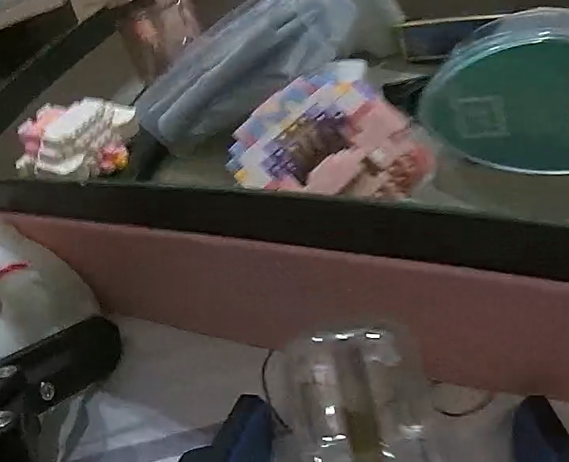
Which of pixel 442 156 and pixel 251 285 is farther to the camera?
pixel 442 156

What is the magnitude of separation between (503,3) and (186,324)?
241 millimetres

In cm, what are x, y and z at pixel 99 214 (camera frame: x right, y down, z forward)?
(-4.9, -0.5, 12.2)

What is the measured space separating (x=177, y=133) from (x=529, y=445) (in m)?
0.176

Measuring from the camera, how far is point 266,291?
4.46 inches

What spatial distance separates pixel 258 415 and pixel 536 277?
68 mm

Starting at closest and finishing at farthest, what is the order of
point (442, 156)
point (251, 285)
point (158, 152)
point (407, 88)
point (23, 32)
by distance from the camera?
point (251, 285) < point (442, 156) < point (407, 88) < point (158, 152) < point (23, 32)

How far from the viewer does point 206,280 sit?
121 millimetres

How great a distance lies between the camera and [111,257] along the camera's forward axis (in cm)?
13.2

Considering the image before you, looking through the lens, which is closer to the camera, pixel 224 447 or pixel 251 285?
pixel 224 447

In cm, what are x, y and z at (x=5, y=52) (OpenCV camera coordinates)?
(-110.2, -69.5, 156.8)

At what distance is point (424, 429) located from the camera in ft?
0.289

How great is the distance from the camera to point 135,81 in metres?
0.298

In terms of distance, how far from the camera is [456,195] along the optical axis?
15.6 centimetres

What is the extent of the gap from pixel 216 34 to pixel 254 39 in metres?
0.036

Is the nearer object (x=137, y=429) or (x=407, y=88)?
(x=137, y=429)

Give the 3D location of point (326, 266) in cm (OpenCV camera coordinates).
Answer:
(0.8, 0.7, 9.7)

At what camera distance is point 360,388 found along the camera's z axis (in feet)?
0.287

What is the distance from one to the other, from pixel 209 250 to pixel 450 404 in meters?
0.070

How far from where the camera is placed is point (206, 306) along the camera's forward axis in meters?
0.132

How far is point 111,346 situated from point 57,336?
0.020m

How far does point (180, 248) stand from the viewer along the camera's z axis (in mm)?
114

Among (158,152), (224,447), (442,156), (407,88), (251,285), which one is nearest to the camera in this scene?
(224,447)
